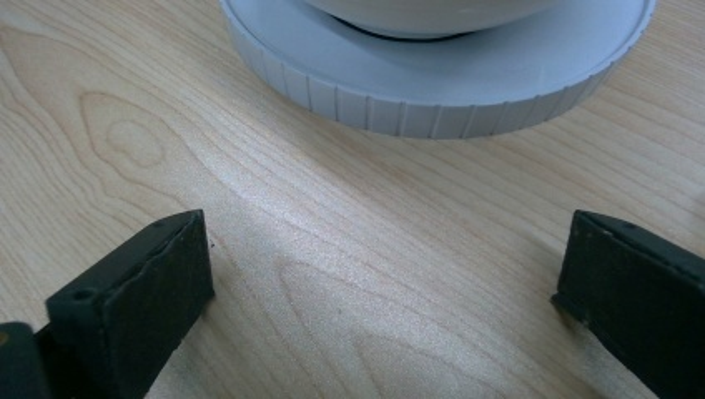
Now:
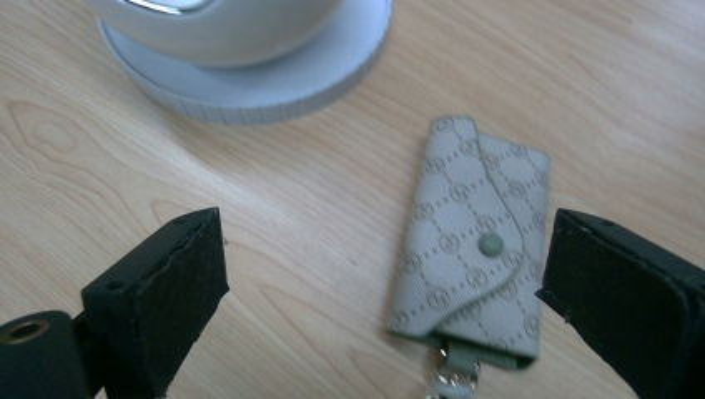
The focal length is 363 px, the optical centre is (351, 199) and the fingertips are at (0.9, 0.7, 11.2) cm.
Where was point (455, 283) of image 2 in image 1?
out of view
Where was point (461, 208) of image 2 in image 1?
out of view
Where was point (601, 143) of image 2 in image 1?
out of view
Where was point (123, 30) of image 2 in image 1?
out of view
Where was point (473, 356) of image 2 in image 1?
out of view
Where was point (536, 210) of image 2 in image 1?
out of view
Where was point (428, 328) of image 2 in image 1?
out of view
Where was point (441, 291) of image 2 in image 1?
out of view
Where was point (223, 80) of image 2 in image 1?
[387, 60]
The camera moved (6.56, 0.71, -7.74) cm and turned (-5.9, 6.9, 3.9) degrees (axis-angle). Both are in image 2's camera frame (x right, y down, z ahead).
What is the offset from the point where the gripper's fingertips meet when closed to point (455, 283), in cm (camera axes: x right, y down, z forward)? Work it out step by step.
Same point in image 1: out of view, so can't triangulate
Depth by eye ≈ 14.4 cm
Right of the camera = (x - centre x) * depth / focal length = (455 - 351) * 14.4 / 363 = 4.1 cm
Down from the camera = (y - centre y) * depth / focal length = (283 - 199) * 14.4 / 363 = 3.3 cm
From the fingertips = (right, down, depth) - fingertips = (4.1, 3.3, 14.4) - (0.9, 0.7, 11.2) = (3.2, 2.6, 3.2) cm
Would closing now pinch that exact spot? no
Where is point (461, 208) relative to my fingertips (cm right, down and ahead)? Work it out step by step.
Same point in image 1: out of view, so can't triangulate
Depth by eye ≈ 15.7 cm
Right of the camera = (x - centre x) * depth / focal length = (461 - 351) * 15.7 / 363 = 4.8 cm
Down from the camera = (y - centre y) * depth / focal length = (208 - 199) * 15.7 / 363 = 0.4 cm
From the fingertips = (right, down, depth) - fingertips = (4.8, 0.4, 15.7) - (0.9, 0.7, 11.2) = (3.9, -0.3, 4.5) cm
Would closing now pinch that exact spot? no
